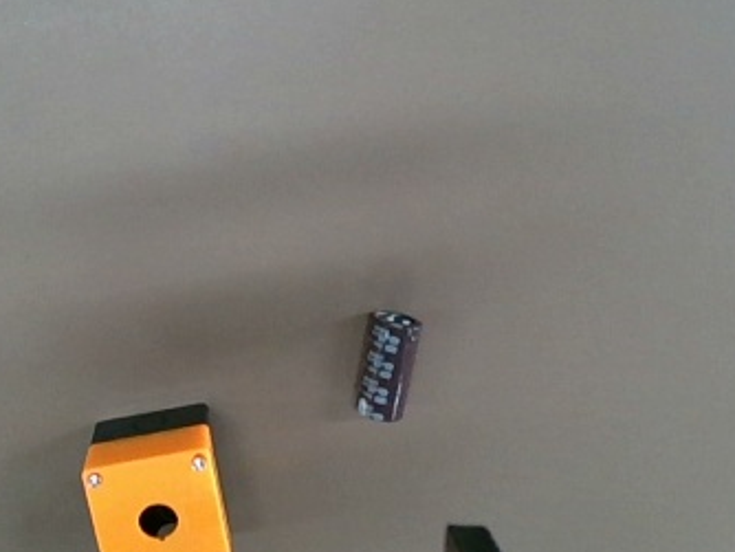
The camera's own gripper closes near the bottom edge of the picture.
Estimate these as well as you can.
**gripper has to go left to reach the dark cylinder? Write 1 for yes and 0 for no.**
0

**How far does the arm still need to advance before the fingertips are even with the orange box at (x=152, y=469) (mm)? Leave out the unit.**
298

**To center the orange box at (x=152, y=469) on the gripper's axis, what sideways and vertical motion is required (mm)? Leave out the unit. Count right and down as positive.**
-45, 104

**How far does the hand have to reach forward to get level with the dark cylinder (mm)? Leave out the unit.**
336

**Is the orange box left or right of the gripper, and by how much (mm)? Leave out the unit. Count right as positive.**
-45

